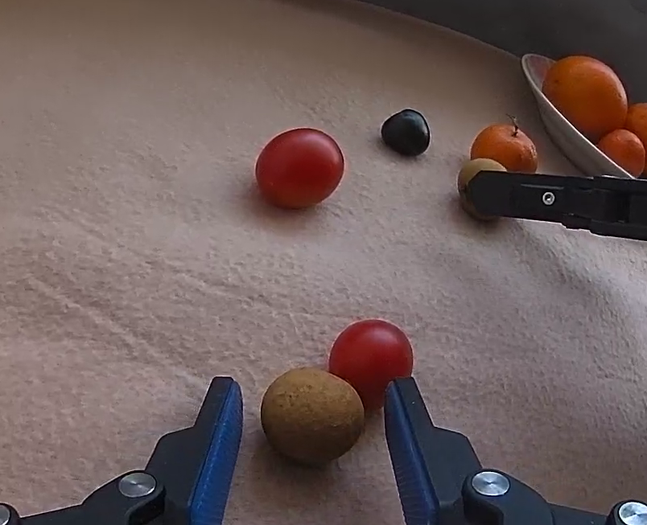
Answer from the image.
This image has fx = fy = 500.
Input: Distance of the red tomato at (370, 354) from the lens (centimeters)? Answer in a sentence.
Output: The red tomato at (370, 354) is at a depth of 13.1 cm.
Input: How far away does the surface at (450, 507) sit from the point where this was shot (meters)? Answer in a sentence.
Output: Relative to the camera, the surface at (450, 507) sits at a depth of 0.073 m.
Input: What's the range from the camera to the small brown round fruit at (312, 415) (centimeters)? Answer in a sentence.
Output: From the lens, the small brown round fruit at (312, 415) is about 11.1 cm away.
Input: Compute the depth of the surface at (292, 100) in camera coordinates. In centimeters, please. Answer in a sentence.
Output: The surface at (292, 100) appears at a camera distance of 23.7 cm.
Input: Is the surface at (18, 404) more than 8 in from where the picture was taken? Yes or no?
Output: No.
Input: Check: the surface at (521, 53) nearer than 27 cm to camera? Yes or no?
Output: No.
